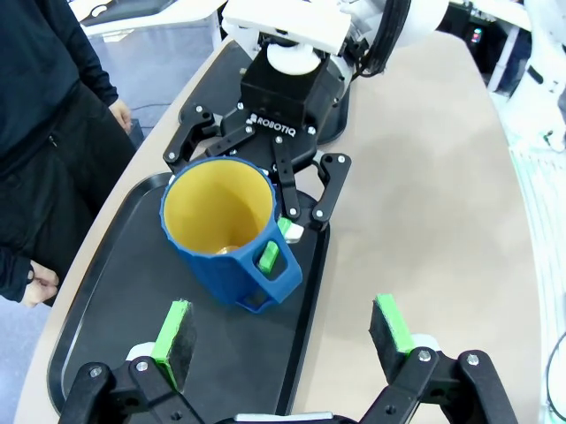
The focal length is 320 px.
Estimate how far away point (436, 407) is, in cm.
25.4
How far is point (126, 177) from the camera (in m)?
0.434
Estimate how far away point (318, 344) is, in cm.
30.0
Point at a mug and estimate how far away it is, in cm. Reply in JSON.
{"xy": [218, 203], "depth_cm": 25.5}
